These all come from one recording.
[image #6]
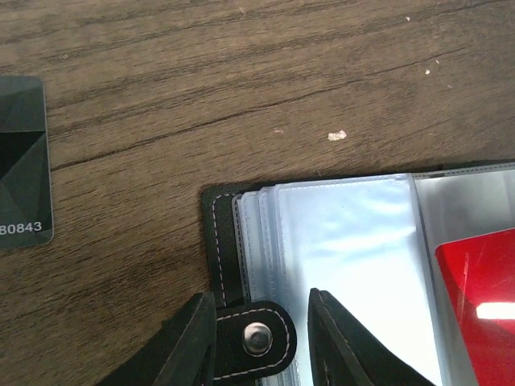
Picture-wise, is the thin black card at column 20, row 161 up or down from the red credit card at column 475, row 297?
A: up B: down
A

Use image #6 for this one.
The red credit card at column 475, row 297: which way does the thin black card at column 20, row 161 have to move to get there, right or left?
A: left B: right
B

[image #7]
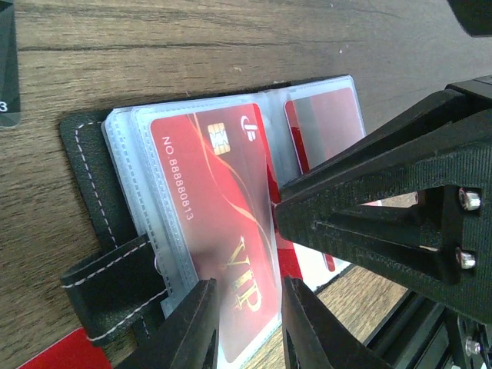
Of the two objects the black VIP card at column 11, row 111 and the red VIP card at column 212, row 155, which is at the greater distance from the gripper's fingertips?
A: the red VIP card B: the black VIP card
B

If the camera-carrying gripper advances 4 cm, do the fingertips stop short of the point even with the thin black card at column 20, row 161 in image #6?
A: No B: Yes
A

